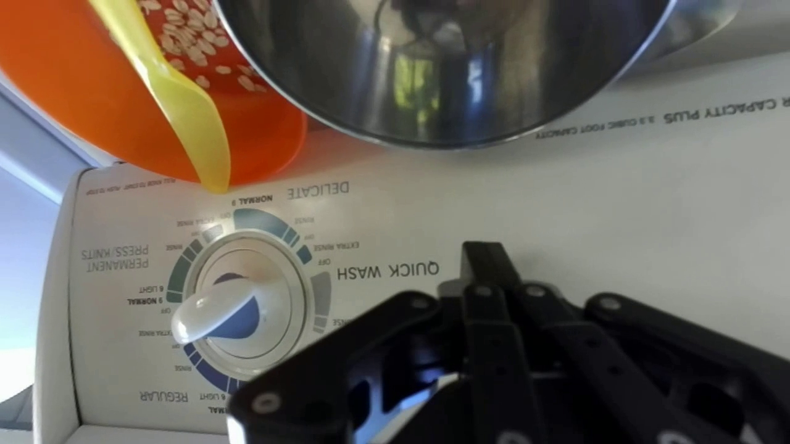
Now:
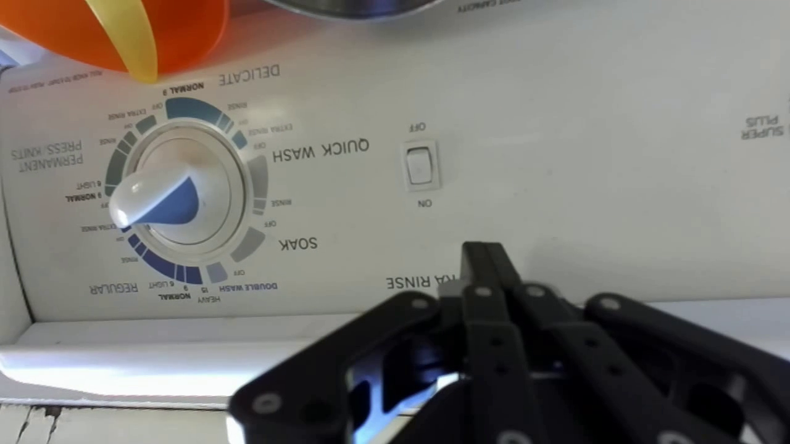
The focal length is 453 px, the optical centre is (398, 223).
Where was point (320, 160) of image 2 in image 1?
[386, 280]
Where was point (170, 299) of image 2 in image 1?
[220, 412]
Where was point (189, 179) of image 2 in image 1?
[253, 298]
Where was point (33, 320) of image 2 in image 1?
[81, 423]
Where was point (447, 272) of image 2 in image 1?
hidden
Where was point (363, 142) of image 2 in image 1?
[432, 265]
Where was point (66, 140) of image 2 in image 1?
[135, 243]
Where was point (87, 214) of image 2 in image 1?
[146, 318]
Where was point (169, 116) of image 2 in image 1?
[236, 226]
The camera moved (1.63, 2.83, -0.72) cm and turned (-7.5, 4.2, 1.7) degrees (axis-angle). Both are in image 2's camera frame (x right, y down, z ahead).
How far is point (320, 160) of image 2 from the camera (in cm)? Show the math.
Match in image 1: (386, 280)
Lens distortion: small
With the camera's turn undone = (386, 280) rotated by (7.5, -4.2, -1.7) degrees = (354, 221)
Shift in y = 221 − 160 = 61 px
Pixels from centre = 221 − 223 = -2 px
Depth = (focal length × move down − pixels from centre × move ahead) ÷ shift = (453 × 2.83 − (-2) × (-0.72)) ÷ 61 = (1281.99 − 1.44) ÷ 61 = 1280.55 ÷ 61 = 21.0 cm
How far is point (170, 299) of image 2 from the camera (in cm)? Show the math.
Match in image 1: (220, 412)
Lens distortion: small
With the camera's turn undone = (220, 412) rotated by (7.5, -4.2, -1.7) degrees = (194, 356)
Shift in y = 356 − 299 = 57 px
Pixels from centre = 356 − 223 = 133 px
Depth = (focal length × move down − pixels from centre × move ahead) ÷ shift = (453 × 2.83 − 133 × (-0.72)) ÷ 57 = (1281.99 − (-95.76)) ÷ 57 = 1377.75 ÷ 57 = 24.2 cm
